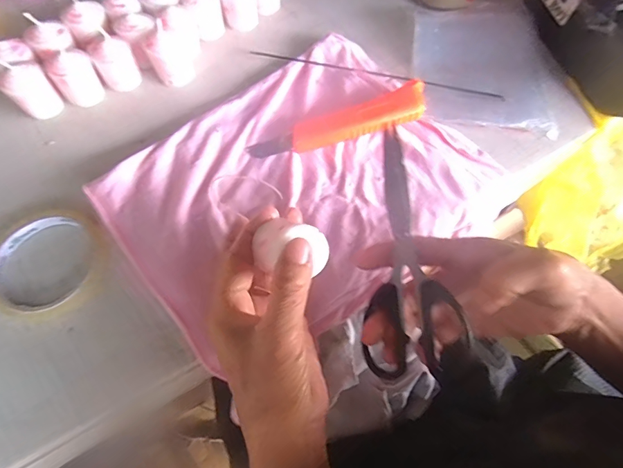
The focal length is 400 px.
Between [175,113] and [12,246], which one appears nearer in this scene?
[12,246]

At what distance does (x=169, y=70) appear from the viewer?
1.294ft

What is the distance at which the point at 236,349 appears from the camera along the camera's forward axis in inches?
8.76

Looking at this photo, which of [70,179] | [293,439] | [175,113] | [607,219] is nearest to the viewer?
[293,439]

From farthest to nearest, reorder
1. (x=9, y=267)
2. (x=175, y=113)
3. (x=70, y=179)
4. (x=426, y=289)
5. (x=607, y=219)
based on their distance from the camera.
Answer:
(x=607, y=219), (x=175, y=113), (x=70, y=179), (x=9, y=267), (x=426, y=289)

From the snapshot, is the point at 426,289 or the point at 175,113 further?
the point at 175,113

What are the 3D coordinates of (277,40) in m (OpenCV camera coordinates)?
(-0.036, -0.210, 0.436)

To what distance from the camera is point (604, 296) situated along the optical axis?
0.898ft

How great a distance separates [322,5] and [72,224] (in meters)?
0.364

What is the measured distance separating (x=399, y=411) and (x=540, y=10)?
17.38 inches

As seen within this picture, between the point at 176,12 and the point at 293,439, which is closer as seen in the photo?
the point at 293,439

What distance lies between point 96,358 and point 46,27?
0.316m

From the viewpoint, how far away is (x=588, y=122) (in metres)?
0.383

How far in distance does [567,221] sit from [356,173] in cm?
24.7

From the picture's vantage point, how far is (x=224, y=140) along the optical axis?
0.365m

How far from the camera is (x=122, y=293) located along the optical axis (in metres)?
0.307

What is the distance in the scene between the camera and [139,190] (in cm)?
33.6

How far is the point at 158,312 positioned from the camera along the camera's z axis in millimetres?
299

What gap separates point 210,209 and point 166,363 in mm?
123

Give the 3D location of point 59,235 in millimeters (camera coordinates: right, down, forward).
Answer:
(-203, 1, 325)

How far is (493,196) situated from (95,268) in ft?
1.100

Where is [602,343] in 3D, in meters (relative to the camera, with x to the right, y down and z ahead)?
(0.202, 0.076, 0.280)

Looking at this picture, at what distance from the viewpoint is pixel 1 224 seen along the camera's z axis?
0.341 meters
